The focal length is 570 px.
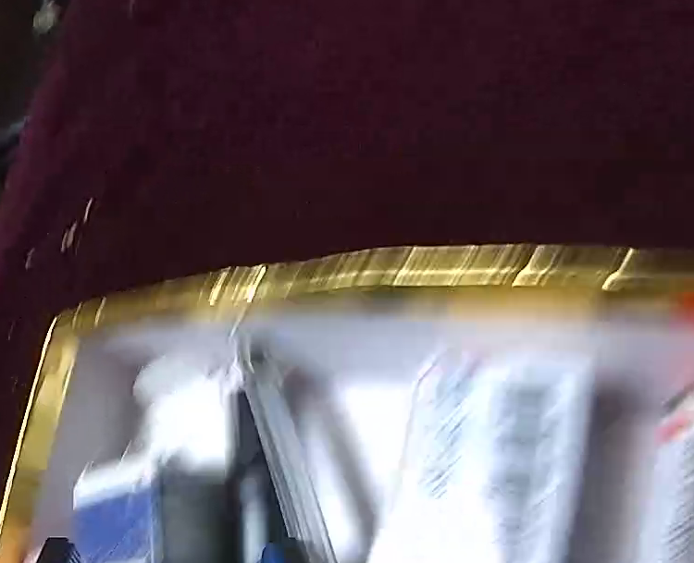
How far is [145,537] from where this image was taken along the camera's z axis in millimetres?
111

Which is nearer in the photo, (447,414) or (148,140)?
(447,414)

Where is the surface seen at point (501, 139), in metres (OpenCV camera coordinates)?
(0.046, -0.042, 0.159)

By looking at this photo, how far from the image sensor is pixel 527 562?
85mm

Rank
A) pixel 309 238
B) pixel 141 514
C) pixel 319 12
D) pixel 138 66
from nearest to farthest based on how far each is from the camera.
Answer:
pixel 141 514 < pixel 309 238 < pixel 319 12 < pixel 138 66

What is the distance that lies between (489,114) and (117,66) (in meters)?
0.23

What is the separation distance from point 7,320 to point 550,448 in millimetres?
273

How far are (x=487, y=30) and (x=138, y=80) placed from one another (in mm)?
190

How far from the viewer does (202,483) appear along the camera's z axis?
125 millimetres

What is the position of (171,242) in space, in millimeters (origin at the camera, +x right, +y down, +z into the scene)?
(-67, -16, 216)

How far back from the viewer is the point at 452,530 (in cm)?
9.4

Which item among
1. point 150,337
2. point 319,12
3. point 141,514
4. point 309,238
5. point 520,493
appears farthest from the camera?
point 319,12

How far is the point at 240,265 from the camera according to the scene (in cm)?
19.2

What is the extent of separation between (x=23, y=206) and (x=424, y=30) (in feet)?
0.81

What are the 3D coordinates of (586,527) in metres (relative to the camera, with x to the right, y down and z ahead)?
(0.053, 0.046, 0.104)

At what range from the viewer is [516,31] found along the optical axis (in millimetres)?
170

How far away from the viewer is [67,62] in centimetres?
35.1

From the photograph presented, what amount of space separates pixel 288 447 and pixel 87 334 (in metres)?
0.08

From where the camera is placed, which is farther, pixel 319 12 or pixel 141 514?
pixel 319 12

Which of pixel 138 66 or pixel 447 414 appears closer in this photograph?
pixel 447 414

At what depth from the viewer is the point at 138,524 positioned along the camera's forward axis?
11.4cm

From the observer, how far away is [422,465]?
0.10 metres

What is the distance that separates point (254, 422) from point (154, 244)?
0.377 feet
